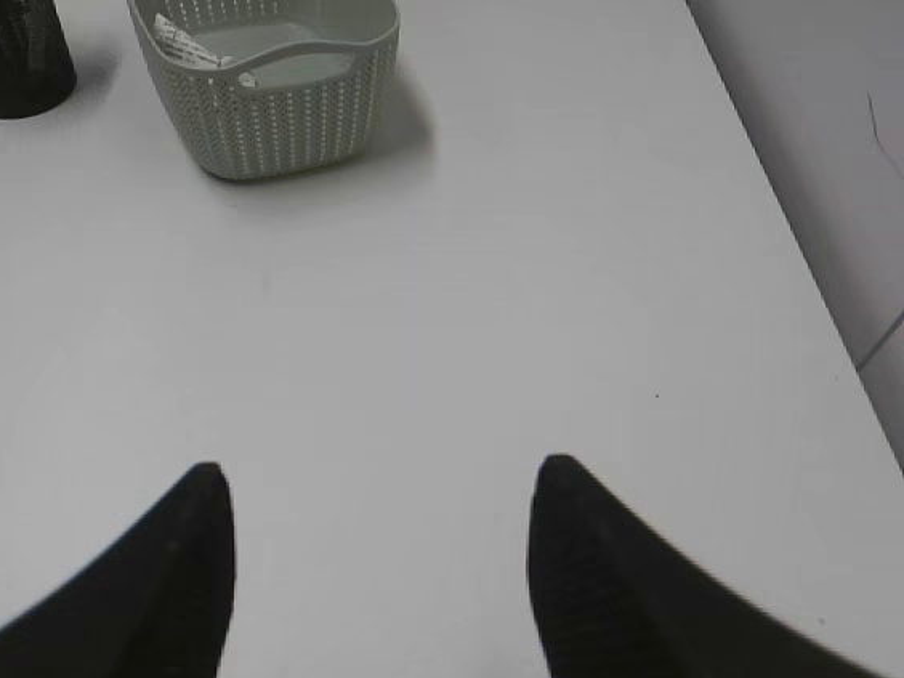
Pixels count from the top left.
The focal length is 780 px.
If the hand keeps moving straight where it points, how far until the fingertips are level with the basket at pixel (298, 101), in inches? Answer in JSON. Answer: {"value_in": 14.5}
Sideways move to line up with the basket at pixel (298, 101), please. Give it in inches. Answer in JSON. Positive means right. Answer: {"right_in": -1.7}
